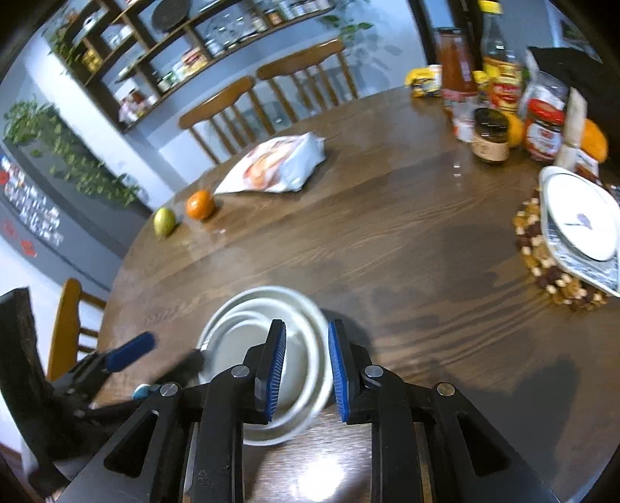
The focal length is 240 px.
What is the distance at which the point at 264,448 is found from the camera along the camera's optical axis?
188 mm

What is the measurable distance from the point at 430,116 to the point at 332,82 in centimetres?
97.5

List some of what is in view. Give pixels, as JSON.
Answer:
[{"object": "beaded trivet", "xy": [543, 267]}, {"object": "white plate", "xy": [581, 224]}]

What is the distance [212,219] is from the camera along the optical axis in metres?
0.441

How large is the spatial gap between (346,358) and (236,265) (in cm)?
27.9

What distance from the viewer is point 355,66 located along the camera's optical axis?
0.975m

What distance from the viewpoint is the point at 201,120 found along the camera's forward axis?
95.4 cm

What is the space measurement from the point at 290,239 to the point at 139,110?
52.31 inches

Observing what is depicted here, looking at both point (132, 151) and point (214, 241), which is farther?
point (132, 151)

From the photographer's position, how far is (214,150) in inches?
48.54

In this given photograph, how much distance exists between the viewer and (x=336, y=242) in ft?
0.944

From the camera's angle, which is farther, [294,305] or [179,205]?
[179,205]

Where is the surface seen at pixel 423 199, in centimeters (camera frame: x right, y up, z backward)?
(14.6, 8.2, -26.8)

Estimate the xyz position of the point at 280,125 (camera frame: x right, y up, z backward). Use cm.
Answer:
(-15.8, 80.0, -120.0)

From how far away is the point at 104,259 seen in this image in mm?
1005

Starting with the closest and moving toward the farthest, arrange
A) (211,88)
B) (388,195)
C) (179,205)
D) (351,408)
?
(351,408) < (388,195) < (179,205) < (211,88)

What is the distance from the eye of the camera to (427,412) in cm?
6.2

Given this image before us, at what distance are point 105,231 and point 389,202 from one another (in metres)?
1.407
